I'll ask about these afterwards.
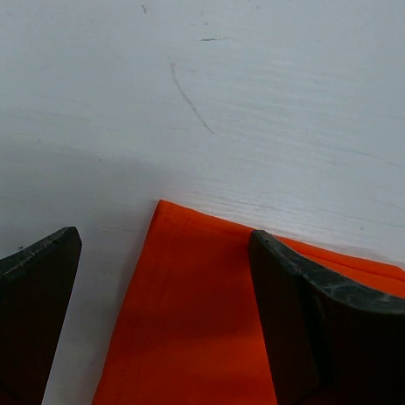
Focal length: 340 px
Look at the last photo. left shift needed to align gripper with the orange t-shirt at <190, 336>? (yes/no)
No

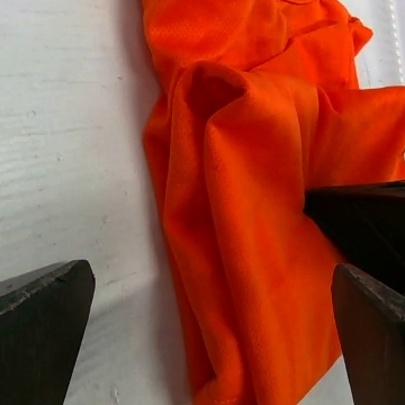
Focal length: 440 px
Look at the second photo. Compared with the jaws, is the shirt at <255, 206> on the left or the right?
Right

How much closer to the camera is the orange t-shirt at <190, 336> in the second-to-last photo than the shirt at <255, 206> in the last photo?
2.6 centimeters

